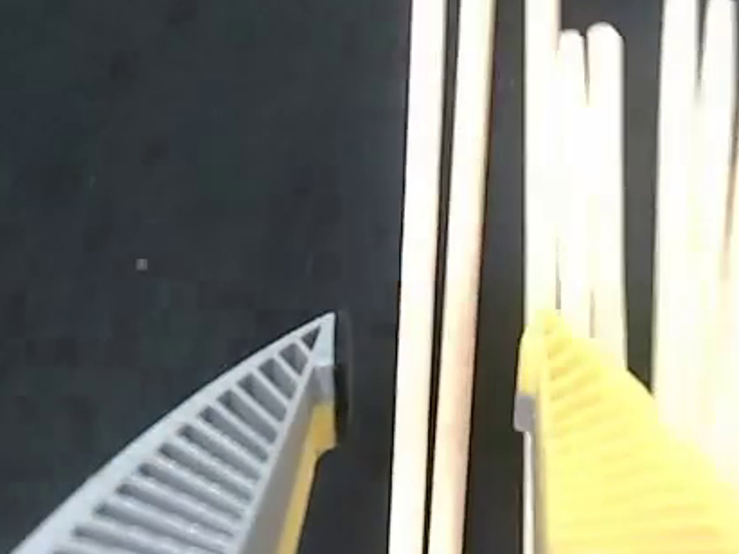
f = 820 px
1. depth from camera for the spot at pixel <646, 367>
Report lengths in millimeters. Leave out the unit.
140
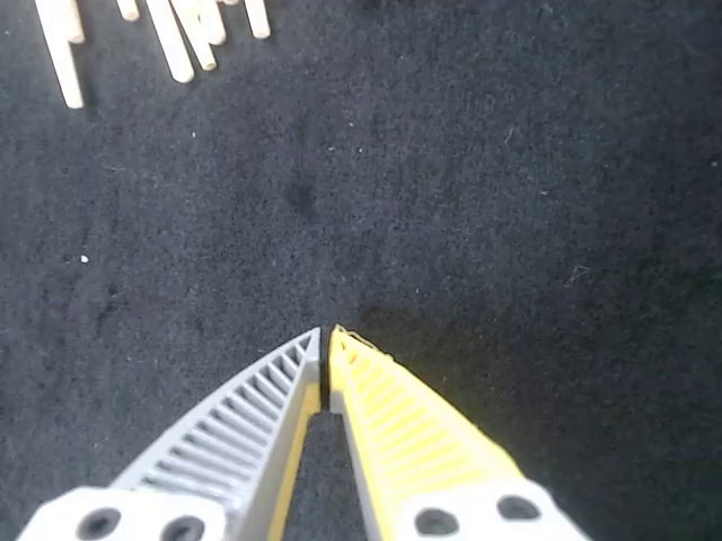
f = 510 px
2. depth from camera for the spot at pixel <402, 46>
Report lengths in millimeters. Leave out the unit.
152
